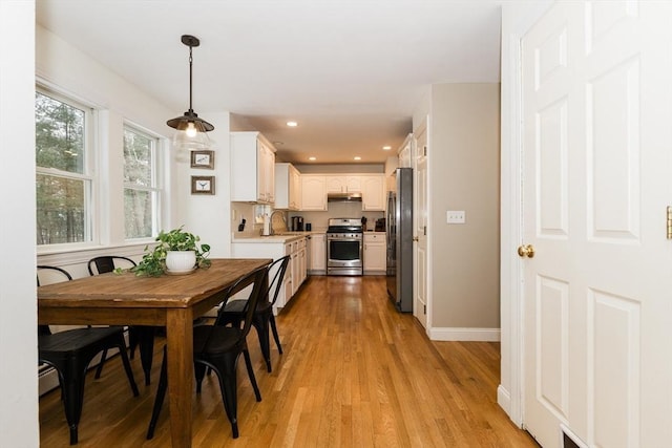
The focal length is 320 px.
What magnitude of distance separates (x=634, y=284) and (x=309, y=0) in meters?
2.07

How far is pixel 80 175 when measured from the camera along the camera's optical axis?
8.38ft

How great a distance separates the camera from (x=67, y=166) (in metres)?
2.49

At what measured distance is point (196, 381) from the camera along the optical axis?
2.09 meters

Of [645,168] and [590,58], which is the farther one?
[590,58]

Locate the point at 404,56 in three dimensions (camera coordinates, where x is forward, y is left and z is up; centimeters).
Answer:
(254, -54, 132)

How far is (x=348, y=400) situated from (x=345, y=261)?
452 centimetres

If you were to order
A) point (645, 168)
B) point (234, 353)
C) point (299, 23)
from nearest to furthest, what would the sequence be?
point (645, 168), point (234, 353), point (299, 23)

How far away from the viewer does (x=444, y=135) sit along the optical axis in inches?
120

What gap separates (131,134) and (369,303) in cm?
338

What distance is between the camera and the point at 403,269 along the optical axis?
3922 millimetres

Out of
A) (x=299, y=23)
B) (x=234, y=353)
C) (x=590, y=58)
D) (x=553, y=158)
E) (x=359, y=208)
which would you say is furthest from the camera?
(x=359, y=208)

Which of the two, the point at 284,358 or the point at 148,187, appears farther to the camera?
the point at 148,187

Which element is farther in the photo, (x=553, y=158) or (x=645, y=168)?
(x=553, y=158)

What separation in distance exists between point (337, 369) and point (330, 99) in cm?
260

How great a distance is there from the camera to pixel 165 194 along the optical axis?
3.69m

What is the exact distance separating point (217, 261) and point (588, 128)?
259cm

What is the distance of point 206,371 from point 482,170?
9.37ft

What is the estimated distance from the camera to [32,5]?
3.35 feet

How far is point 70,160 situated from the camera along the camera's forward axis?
2525 millimetres

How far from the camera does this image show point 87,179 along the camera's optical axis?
8.64ft

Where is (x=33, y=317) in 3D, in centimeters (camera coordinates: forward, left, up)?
(105, 99, -30)

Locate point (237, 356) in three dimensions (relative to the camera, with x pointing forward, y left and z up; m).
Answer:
(1.71, 0.52, -0.70)
